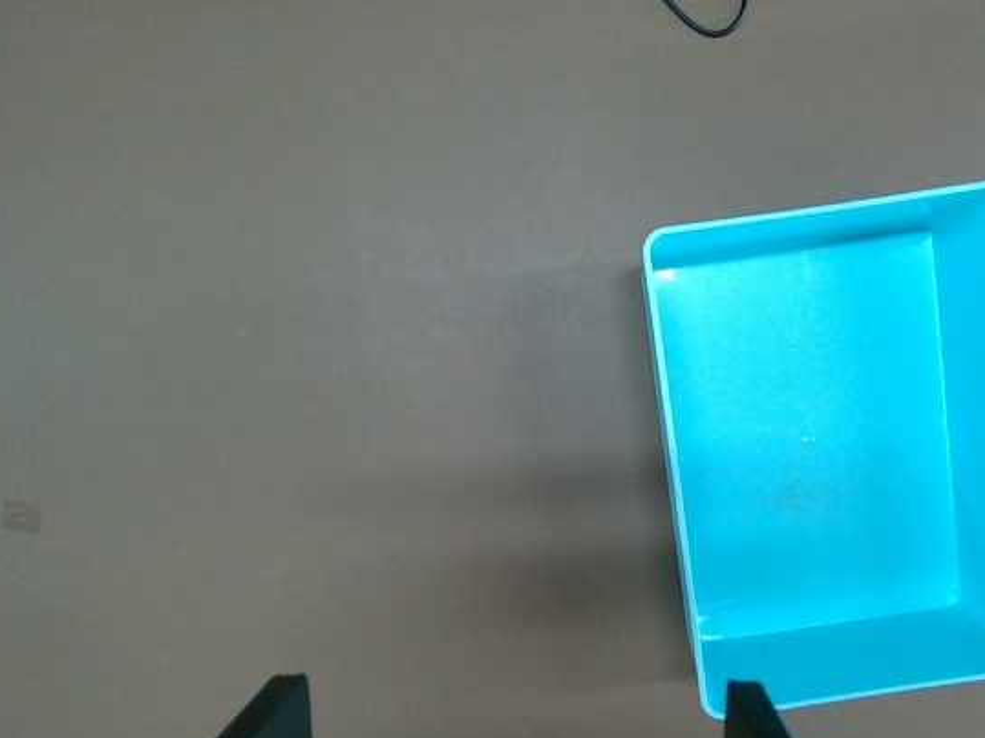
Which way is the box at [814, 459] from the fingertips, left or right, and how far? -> Around 20.2 centimetres right.
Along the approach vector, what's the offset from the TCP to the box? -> About 38.4 centimetres, forward only.
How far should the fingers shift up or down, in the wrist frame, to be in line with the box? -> I'd say 0.1 centimetres up.
